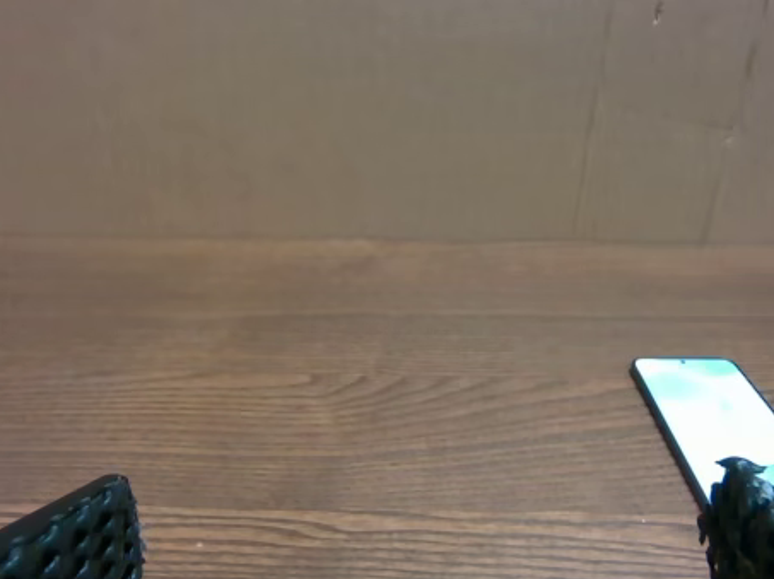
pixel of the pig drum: no pig drum in this image
